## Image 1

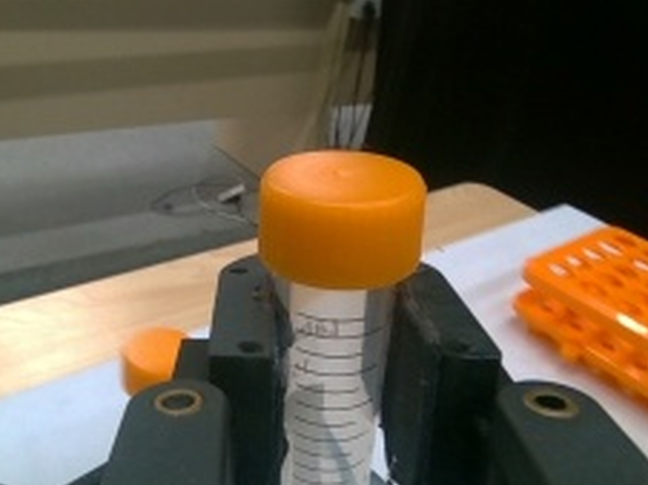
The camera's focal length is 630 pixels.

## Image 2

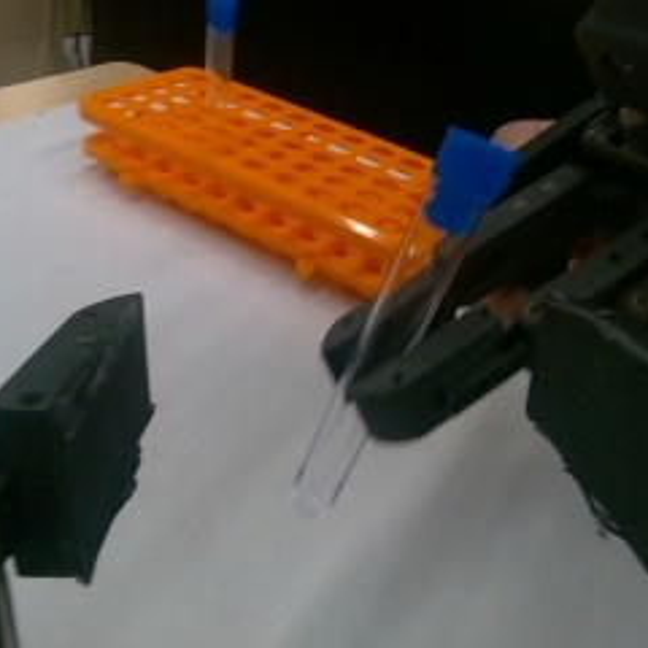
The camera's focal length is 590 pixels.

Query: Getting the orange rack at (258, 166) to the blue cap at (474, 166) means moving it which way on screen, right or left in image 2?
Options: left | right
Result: right
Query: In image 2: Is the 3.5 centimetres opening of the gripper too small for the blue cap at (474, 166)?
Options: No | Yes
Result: No
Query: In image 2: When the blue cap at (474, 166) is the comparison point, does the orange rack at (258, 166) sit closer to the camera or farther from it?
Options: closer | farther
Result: farther
